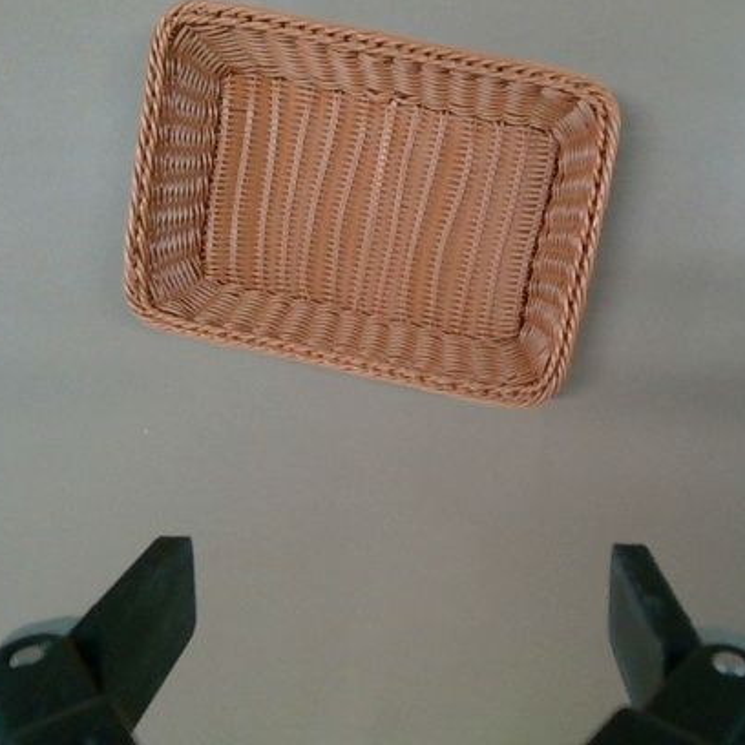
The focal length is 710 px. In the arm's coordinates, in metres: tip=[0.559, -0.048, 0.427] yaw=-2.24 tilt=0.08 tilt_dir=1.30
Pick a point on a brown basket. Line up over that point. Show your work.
Brown basket: pixel (362, 201)
Going straight down, the gripper lands at: (471, 330)
Error right in the picture ≈ -0.087 m
Error up in the picture ≈ 0.106 m
Picture right, in the arm's axes = (cos(yaw), sin(yaw)) = (cos(-2.24), sin(-2.24)) = (-0.620, -0.784)
Picture up, in the arm's axes = (-sin(yaw), cos(yaw)) = (0.784, -0.620)
Move = error right × picture right + error up × picture up = -0.087 × (-0.620, -0.784) + 0.106 × (0.784, -0.620) = (0.137, 0.002) m
New position = tip + move = (0.559, -0.048) + (0.137, 0.002) = (0.696, -0.046) m
Distance to move = √(0.137² + 0.002²) = 0.137 m
Lined up to begin with (within 0.02 m)? 0.137 ≥ 0.02, so no
